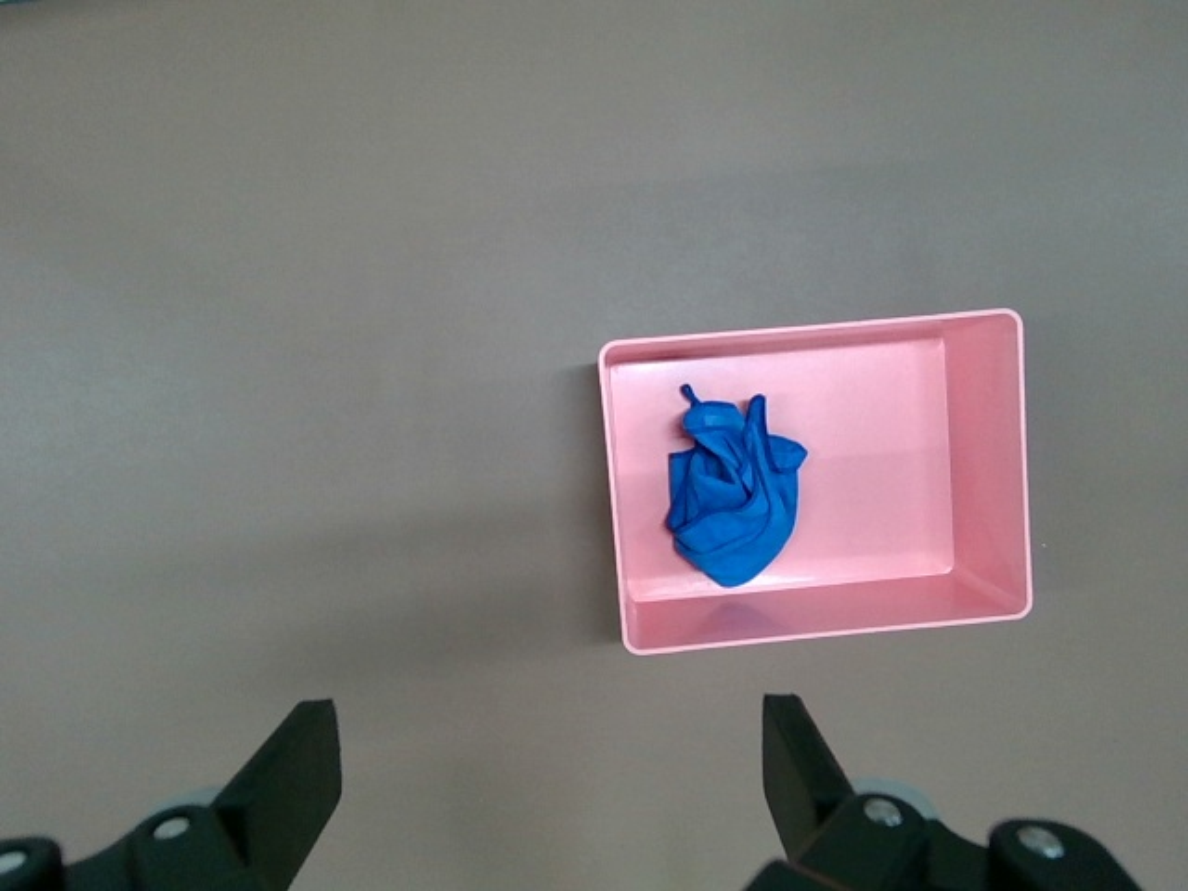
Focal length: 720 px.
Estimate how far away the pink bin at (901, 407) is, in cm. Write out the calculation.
True size ≈ 33.3 cm
Opposite edges: (612, 499), (1024, 464)
Size in pixels = sqrt((1024 - 612)^2 + (499 - 464)^2) = 413 px
Distance from the camera = focal length * true size / size in pixels = 720 * 33.3 / 413 = 58.1 cm
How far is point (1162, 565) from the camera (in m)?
0.655
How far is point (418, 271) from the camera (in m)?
0.622
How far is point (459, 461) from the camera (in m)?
0.636
